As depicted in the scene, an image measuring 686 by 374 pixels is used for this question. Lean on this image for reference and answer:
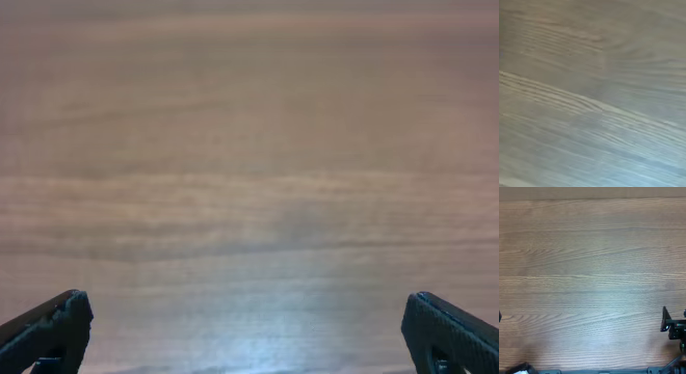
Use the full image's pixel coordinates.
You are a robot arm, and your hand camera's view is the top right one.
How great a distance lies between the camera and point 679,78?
1.952ft

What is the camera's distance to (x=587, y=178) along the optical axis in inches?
20.12

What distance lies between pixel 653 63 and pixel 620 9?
125mm

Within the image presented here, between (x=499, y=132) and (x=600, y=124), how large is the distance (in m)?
0.160

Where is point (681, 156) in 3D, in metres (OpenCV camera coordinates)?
(0.145, 0.103, 0.538)

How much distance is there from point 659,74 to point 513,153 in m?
0.281

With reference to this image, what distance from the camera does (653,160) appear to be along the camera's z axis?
531 mm

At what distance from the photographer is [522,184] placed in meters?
0.500

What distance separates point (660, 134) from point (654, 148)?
1.02 inches

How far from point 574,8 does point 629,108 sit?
0.711 ft

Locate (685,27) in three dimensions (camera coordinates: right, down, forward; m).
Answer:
(0.178, -0.126, 0.641)

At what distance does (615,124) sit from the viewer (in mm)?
550

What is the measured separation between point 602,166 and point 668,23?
30.4 centimetres

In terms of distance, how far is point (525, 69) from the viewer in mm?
575

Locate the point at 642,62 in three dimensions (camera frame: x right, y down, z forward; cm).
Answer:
(8.9, -5.5, 60.1)

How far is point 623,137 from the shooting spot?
0.542 m

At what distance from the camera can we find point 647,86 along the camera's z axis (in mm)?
583

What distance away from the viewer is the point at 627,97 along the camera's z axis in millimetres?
571
